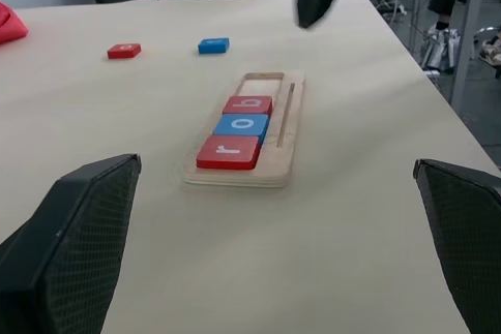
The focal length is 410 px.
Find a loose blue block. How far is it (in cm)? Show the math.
Position in the image: (212, 46)
Edges: (198, 46), (229, 46)
Size in pixels = 229 − 198 = 31 px
Real size ≈ 3.3 cm
Depth = focal length × real size ÷ size in pixels = 410 × 3.3 ÷ 31 = 43.6 cm
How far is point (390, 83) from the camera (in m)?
0.312
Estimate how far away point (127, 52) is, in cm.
42.9
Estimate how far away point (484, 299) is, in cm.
7.1
